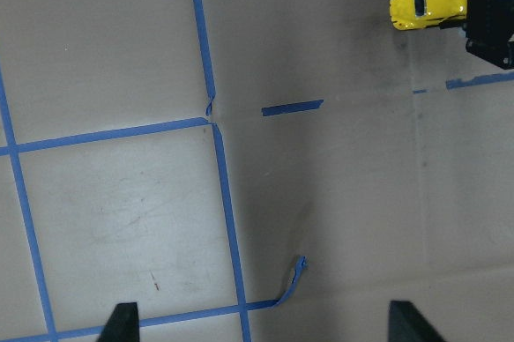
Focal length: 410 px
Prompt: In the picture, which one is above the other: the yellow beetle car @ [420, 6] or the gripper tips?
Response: The yellow beetle car @ [420, 6]

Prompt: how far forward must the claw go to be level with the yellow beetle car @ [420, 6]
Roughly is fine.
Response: ~11 in

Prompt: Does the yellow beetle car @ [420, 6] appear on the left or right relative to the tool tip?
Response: Right

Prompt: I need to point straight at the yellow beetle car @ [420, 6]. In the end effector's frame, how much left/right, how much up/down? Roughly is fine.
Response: 7 in right / 7 in up

